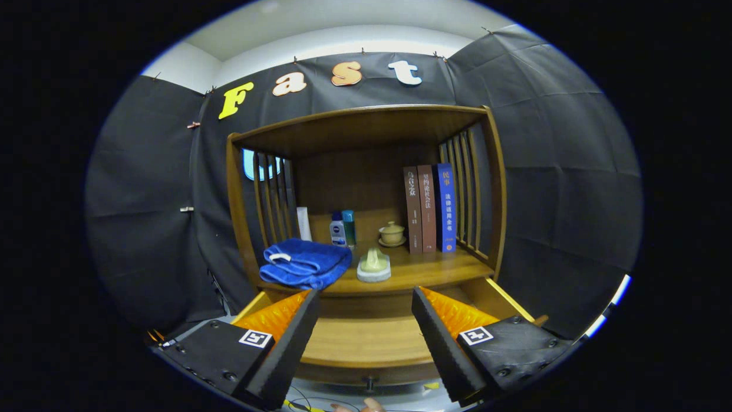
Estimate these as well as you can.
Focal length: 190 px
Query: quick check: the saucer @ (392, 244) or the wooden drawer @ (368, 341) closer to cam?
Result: wooden drawer
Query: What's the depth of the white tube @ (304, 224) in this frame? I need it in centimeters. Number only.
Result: 61.8
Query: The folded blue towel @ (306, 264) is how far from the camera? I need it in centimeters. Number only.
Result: 39.2
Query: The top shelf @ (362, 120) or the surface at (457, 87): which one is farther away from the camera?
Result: surface at (457, 87)
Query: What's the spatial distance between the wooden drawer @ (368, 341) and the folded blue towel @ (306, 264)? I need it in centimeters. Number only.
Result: 23.6
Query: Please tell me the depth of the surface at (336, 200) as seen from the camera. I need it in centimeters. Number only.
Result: 69.0
